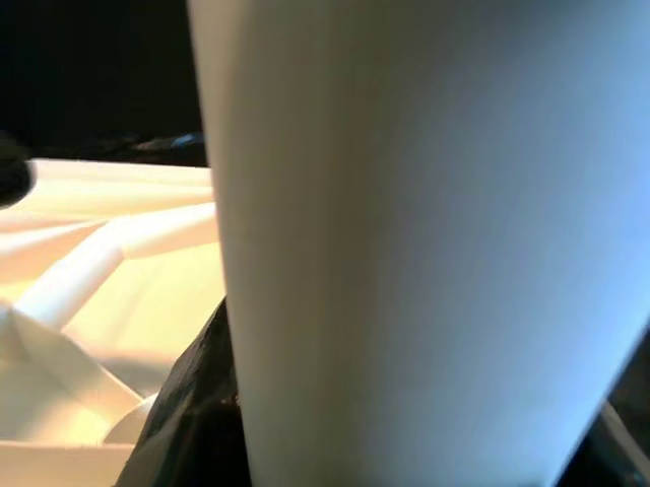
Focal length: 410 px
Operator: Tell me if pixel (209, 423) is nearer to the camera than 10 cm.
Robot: Yes
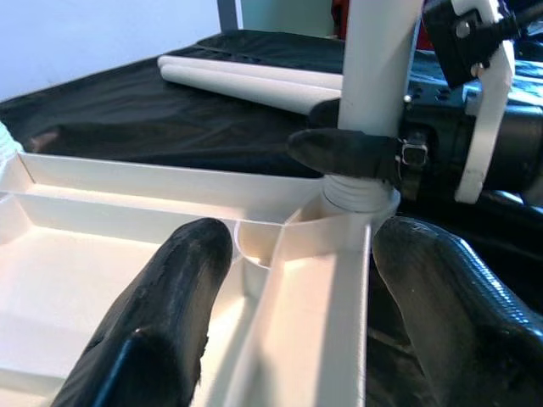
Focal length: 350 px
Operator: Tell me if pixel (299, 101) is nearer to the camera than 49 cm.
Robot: Yes
